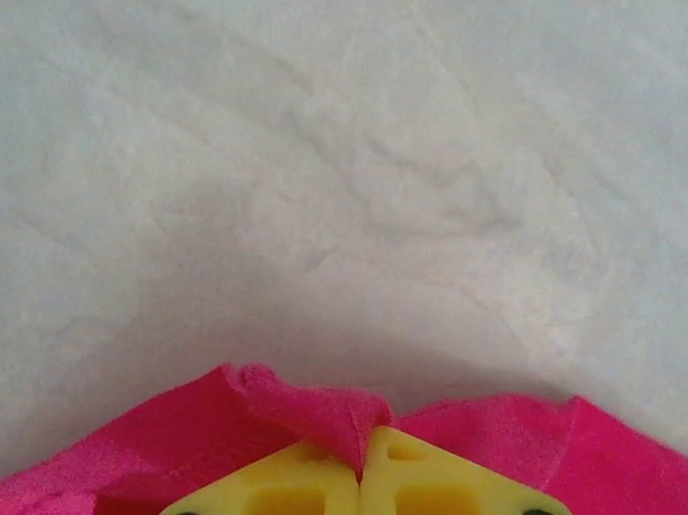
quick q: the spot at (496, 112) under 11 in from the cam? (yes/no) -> yes
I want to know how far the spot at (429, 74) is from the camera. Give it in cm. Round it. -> I'd estimate 19 cm.
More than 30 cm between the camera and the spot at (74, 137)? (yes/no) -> no
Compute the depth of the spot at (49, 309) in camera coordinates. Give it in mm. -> Roughly 168 mm from the viewpoint.
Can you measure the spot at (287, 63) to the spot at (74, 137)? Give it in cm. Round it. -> 7 cm
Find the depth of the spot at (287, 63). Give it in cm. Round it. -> 18 cm.
